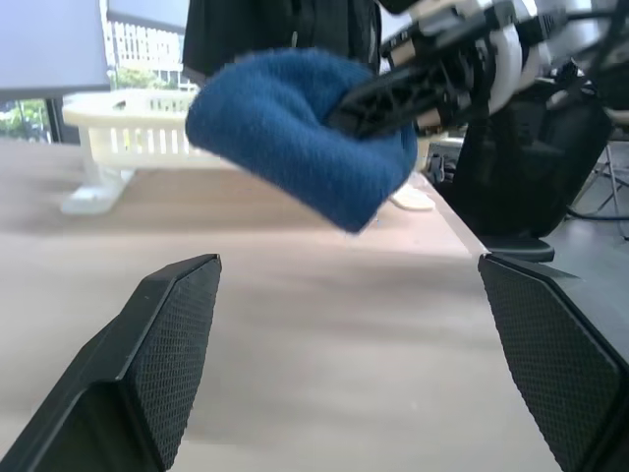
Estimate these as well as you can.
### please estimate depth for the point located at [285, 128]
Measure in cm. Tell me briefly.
Maybe 14.4cm.

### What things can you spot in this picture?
There's a folded blue cloth, a robot arm holding it, a cream plastic basket, a table, dark gripper fingers and a black chair.

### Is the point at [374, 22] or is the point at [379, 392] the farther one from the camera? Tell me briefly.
The more distant is the point at [374, 22].

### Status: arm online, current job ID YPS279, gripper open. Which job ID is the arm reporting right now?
The arm is reporting job ID YPS279.

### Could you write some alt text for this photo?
A robot arm holds a folded blue cloth above a pale table, seen from between another gripper's dark fingers.

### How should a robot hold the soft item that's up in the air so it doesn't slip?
Pinch it firmly through its layers.

